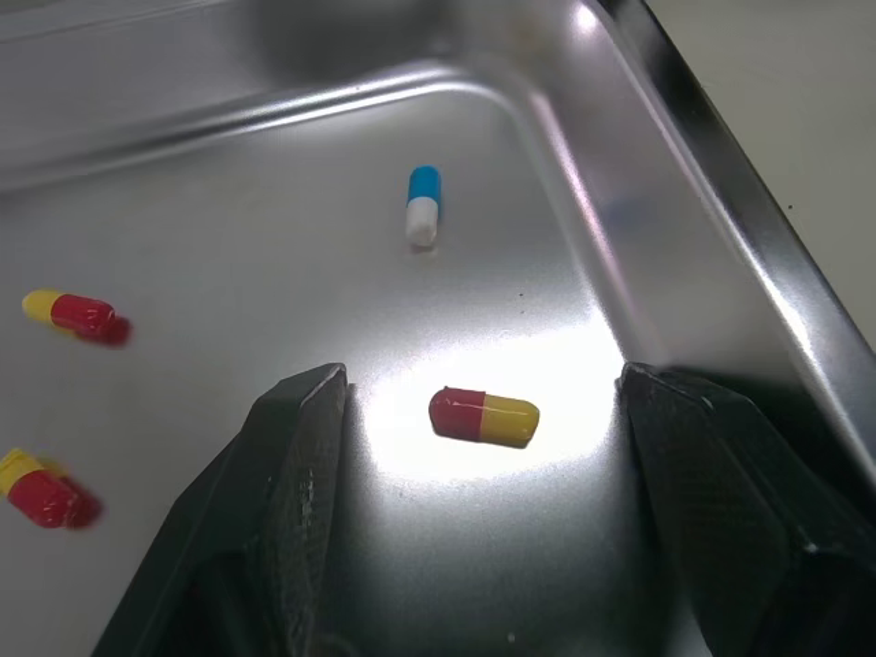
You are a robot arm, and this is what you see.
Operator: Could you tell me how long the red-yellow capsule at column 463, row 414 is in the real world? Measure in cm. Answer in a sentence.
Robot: The true length of the red-yellow capsule at column 463, row 414, not its pixel size, is 2.0cm.
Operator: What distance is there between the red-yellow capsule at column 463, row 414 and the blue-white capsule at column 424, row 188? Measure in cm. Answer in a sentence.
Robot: The distance separating the red-yellow capsule at column 463, row 414 and the blue-white capsule at column 424, row 188 is roughly 5.1cm.
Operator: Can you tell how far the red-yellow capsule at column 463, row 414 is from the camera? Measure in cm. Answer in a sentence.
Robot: From the look of it, the red-yellow capsule at column 463, row 414 is 10.1cm from the camera.
